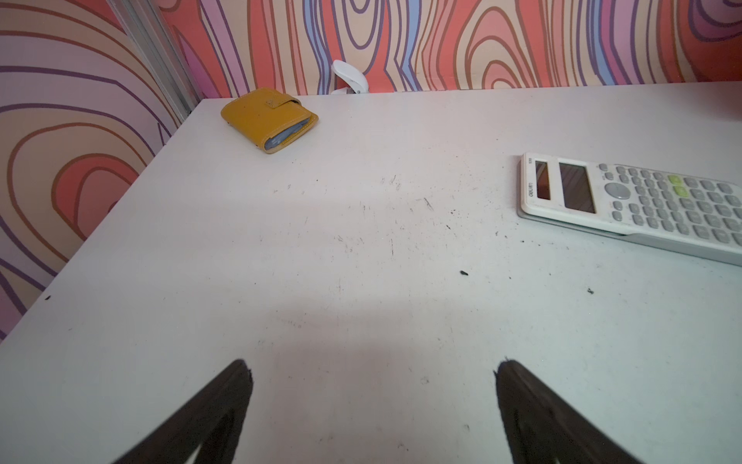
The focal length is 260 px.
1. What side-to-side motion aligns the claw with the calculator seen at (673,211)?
23.8 cm to the right.
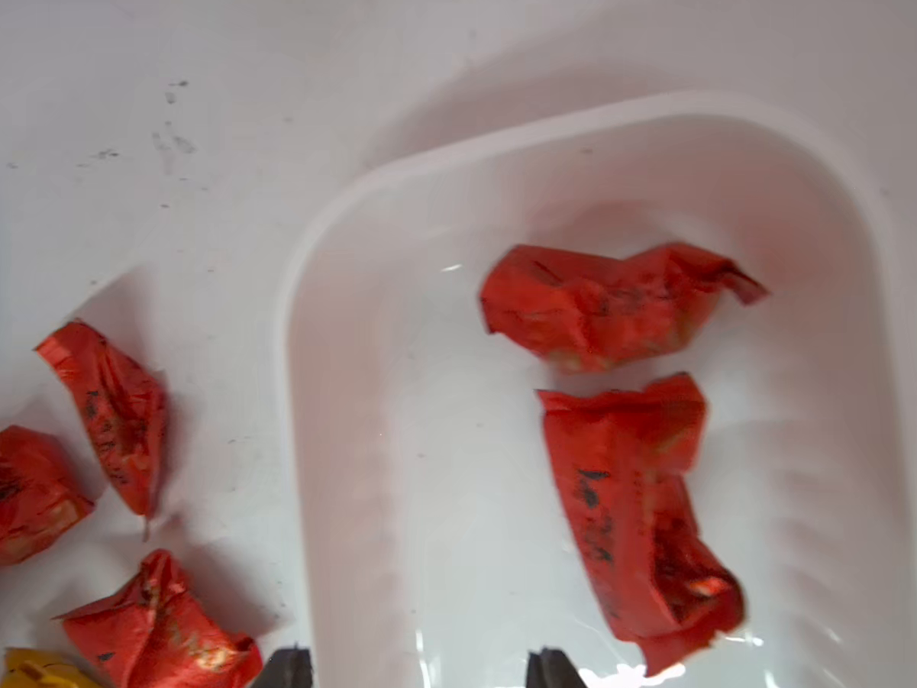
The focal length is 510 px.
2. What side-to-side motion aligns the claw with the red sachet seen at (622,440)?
6.2 cm to the right.
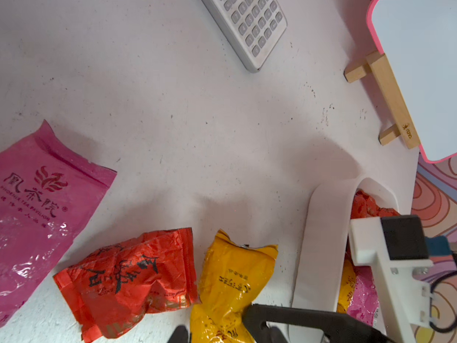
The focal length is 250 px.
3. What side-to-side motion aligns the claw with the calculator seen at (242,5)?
1.7 cm to the right.
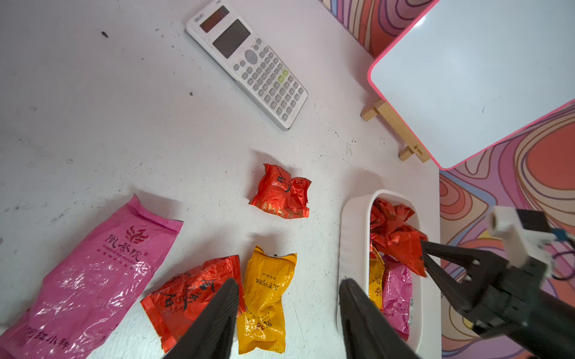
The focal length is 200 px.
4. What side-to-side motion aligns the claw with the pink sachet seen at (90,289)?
15.0 cm to the left.
